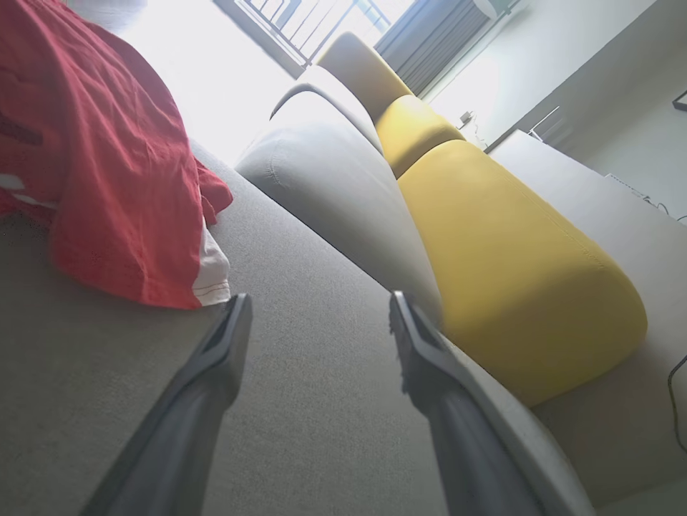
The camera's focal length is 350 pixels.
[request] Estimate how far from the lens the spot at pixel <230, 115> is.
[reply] It's 164.8 cm away.
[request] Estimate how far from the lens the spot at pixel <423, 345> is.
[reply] It's 8.3 cm away.
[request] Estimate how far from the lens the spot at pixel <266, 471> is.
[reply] It's 20.5 cm away.
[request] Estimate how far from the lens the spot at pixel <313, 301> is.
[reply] It's 35.6 cm away.
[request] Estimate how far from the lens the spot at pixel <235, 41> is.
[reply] It's 273.7 cm away.
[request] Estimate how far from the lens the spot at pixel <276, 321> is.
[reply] It's 29.4 cm away.
